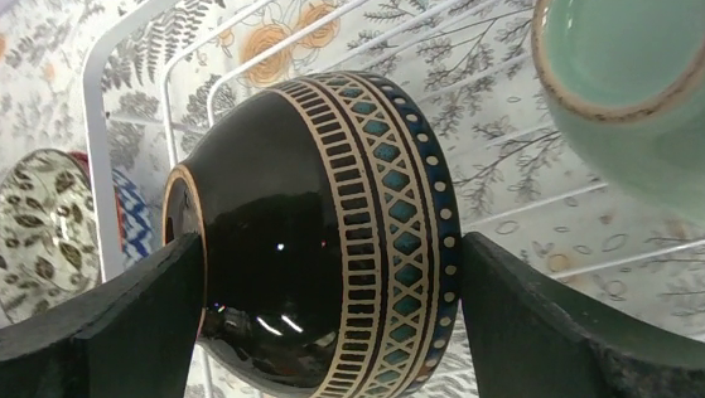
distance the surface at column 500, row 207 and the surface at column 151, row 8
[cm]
17.8 cm

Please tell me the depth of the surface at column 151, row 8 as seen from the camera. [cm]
22.3 cm

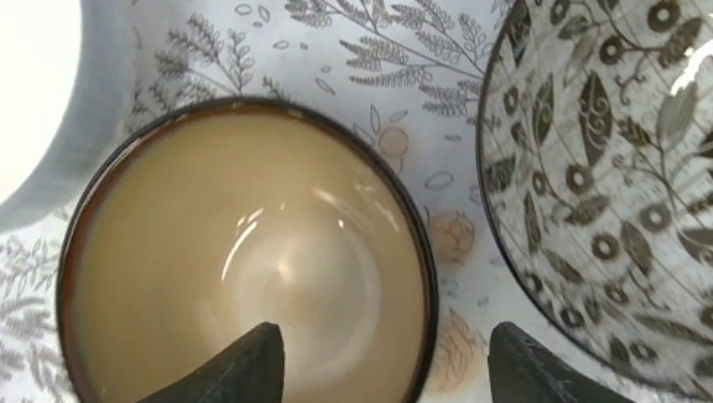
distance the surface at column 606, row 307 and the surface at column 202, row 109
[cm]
11.9 cm

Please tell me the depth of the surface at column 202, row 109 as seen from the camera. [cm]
17.8 cm

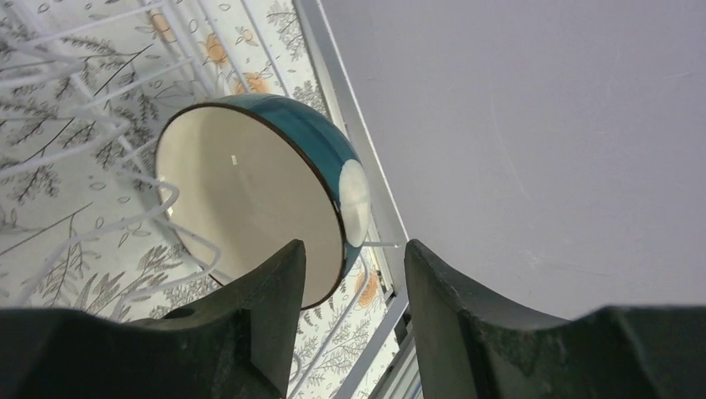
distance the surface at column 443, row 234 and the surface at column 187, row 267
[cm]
29.3 cm

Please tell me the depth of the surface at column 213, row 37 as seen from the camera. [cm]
24.8 cm

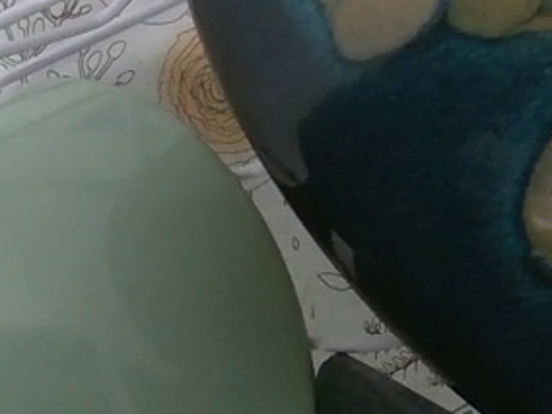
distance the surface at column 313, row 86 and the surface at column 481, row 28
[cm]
1.8 cm

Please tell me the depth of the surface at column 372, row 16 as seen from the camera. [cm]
9.5 cm

